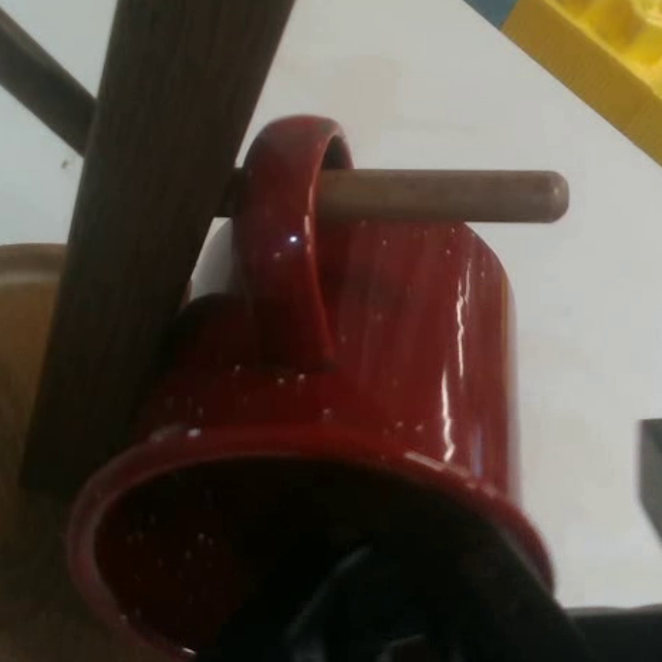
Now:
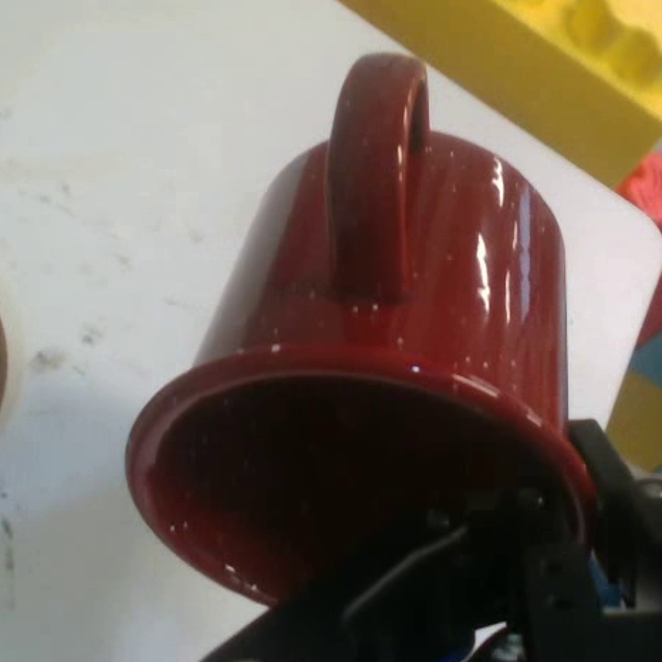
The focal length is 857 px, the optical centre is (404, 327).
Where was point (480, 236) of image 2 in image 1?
moved
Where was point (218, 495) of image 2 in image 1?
moved
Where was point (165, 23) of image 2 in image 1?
[469, 135]
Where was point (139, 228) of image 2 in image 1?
hidden
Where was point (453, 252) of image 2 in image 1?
moved
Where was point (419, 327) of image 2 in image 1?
moved
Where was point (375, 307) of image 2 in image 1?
moved
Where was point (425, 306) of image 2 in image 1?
moved
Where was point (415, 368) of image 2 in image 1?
moved
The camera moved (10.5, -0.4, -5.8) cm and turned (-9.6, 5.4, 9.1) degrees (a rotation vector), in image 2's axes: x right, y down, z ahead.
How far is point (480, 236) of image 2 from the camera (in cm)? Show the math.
In image 1: it moved, so can't triangulate
Depth ≈ 16.5 cm
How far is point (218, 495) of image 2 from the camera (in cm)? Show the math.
In image 1: it moved, so can't triangulate
Depth ≈ 19.1 cm
